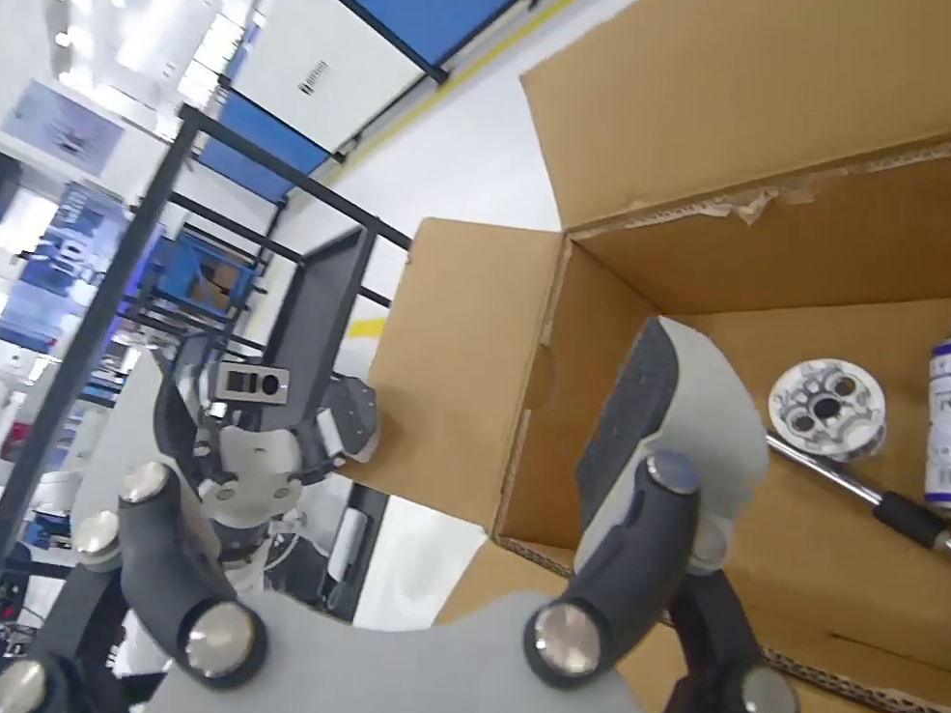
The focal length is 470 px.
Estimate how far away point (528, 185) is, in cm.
173.6
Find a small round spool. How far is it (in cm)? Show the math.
Location: (827, 406)
Edge pixels: (827, 358), (827, 457)
Apparent size = 457 - 358 = 99 px
True size ≈ 5.8 cm
Depth = focal length * true size / apparent size = 470 * 5.8 / 99 = 27.5 cm
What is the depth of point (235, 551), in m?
0.32
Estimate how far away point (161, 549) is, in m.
0.07
